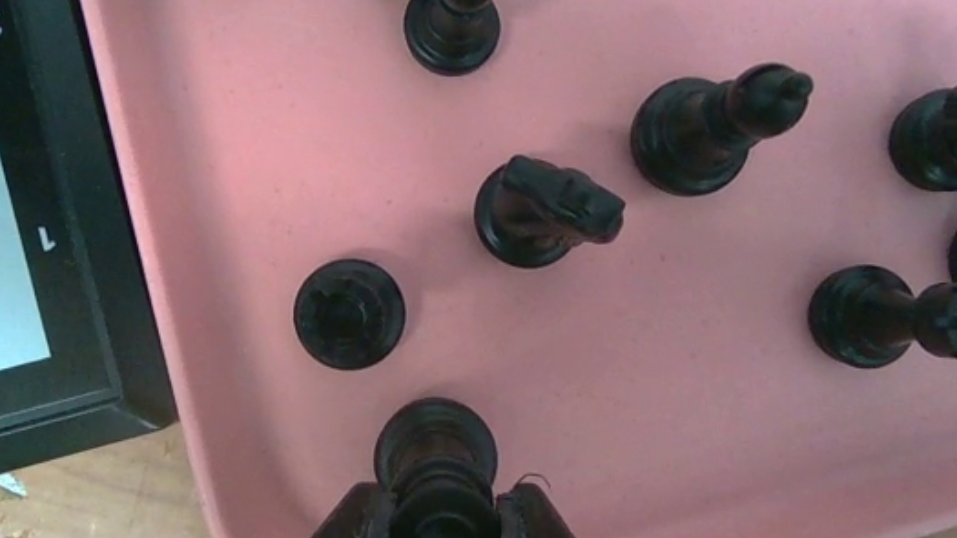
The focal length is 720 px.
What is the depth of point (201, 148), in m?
0.115
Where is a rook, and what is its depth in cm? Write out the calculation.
Pixel: (349, 314)
Edge pixels: (349, 259), (349, 369)
Size in the image = 369 - 259 = 110 px
True size ≈ 1.7 cm
Depth = focal length * true size / size in the image = 720 * 1.7 / 110 = 11.1 cm
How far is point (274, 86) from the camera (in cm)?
11.7
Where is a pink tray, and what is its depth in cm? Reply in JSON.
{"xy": [679, 365], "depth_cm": 12.1}
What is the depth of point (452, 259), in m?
0.119
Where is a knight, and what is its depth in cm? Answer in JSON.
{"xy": [538, 210], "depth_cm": 9.7}
